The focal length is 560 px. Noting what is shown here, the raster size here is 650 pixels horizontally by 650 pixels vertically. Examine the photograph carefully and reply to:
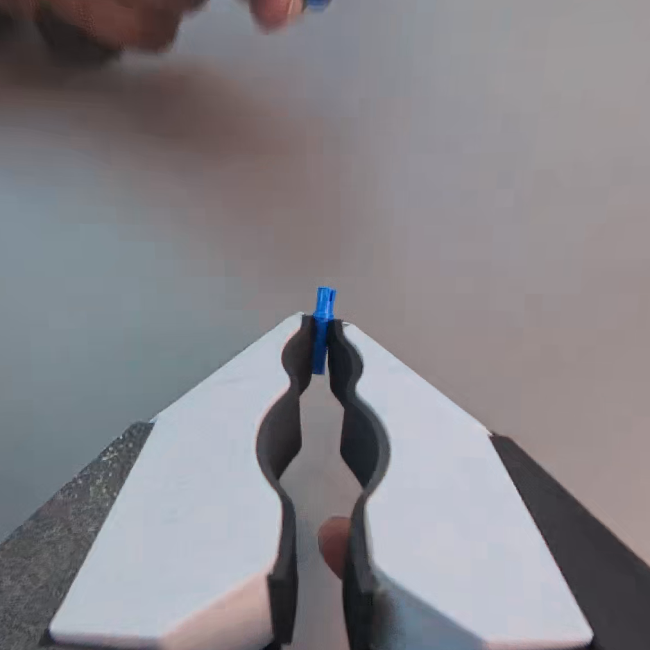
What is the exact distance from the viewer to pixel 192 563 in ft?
0.227

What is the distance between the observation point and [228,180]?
0.729ft

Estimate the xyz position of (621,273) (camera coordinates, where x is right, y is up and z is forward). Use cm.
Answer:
(10.3, 1.6, 19.5)

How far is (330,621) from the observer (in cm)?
15.1

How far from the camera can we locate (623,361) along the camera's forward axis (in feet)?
0.594

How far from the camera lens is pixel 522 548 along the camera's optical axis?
7.2cm

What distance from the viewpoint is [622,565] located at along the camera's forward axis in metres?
0.069

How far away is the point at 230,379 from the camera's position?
0.107 m

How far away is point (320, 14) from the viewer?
10.17 inches

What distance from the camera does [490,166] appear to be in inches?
8.58
